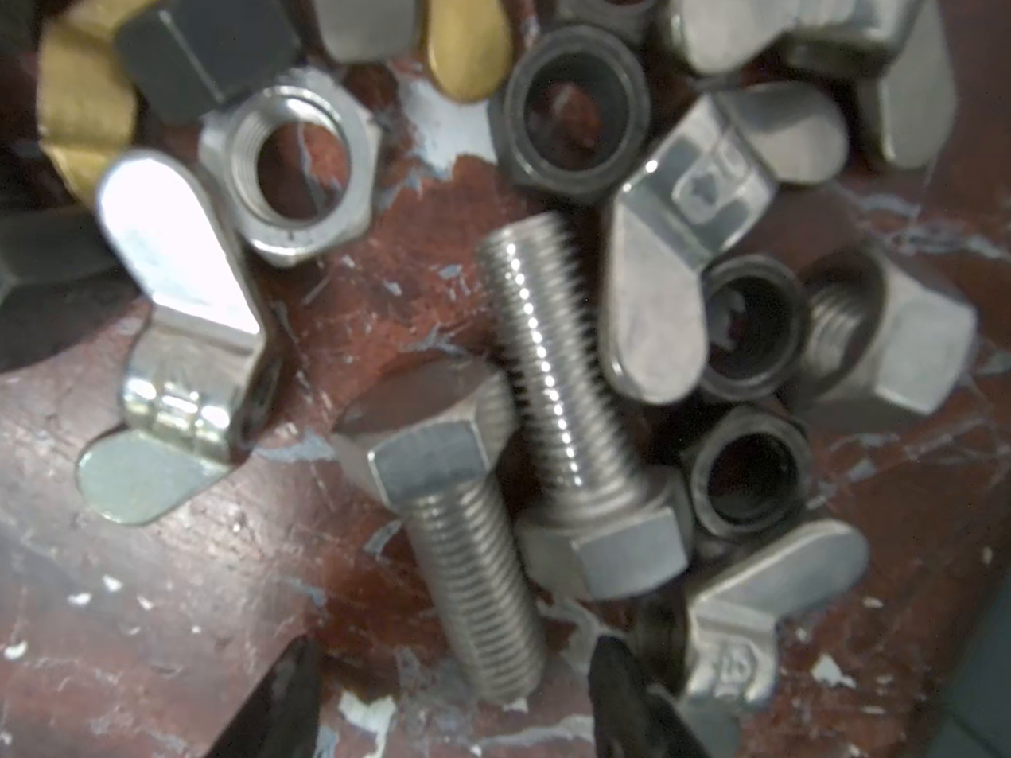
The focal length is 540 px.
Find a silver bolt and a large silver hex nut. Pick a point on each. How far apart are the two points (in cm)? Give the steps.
Silver bolt: pixel (604, 538), depth: about 7.4 cm
Large silver hex nut: pixel (890, 319), depth: about 7.1 cm
Difference in the image plane: about 4.7 cm
Depth difference = 7.4 - 7.1 = 0.3 cm
Total distance = sqrt(difference in the image plane^2 + depth difference^2) = sqrt(4.7^2 + 0.3^2) = 4.7 cm
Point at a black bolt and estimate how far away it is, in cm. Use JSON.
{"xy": [15, 282], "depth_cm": 6.2}
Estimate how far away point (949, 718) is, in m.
0.104
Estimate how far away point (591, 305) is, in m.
0.078
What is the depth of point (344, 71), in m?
0.081
